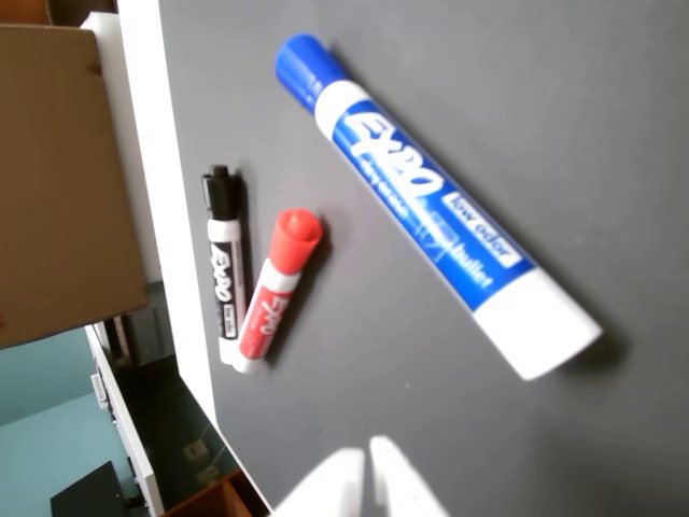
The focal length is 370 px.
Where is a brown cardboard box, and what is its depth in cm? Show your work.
Pixel: (59, 183)
Edge pixels: (73, 28), (73, 327)
Span in pixels = 327 - 28 = 299 px
True span: about 44.8 cm
Distance from the camera = focal length * true span / span in pixels = 370 * 44.8 / 299 = 55.4 cm
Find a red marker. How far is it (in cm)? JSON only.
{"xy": [278, 289], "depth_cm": 17.2}
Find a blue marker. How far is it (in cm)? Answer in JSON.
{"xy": [431, 205], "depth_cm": 9.2}
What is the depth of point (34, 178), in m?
0.530
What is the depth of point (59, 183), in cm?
54.9
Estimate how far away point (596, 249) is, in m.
0.081
